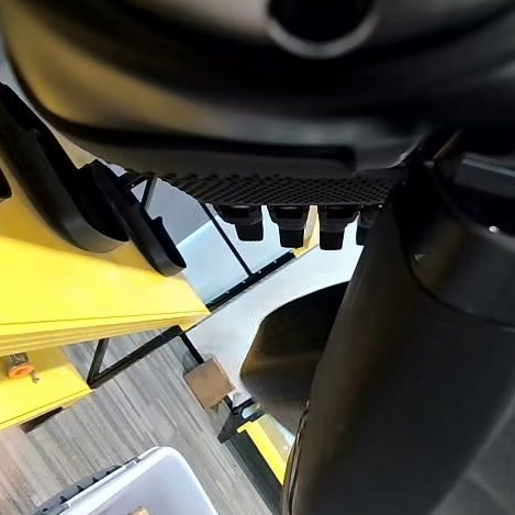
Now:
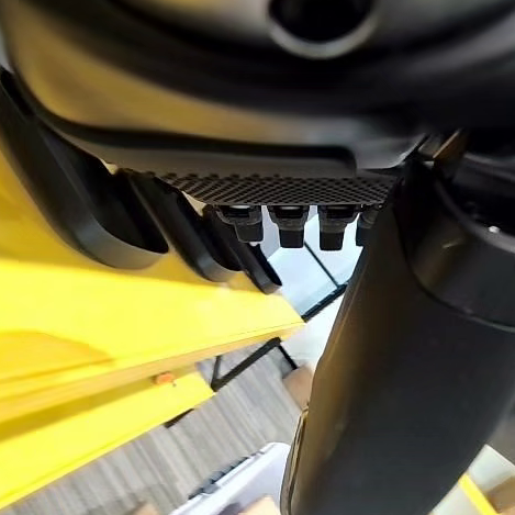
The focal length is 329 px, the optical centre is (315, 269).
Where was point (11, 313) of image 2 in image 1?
out of view
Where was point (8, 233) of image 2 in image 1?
out of view
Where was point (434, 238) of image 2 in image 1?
on the gripper
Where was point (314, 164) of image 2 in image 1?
on the gripper
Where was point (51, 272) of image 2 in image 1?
out of view
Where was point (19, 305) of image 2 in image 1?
out of view
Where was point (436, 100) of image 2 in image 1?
on the gripper
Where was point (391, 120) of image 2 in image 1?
on the gripper
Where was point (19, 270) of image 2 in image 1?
out of view
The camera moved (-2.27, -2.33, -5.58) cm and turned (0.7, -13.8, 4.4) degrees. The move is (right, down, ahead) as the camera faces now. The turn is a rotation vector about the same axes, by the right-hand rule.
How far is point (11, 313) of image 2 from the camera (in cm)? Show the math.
Match in image 1: out of view, so can't triangulate
Estimated depth ≈ 23.4 cm
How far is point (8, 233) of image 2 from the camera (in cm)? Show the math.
Match in image 1: out of view, so can't triangulate
Estimated depth ≈ 28.8 cm
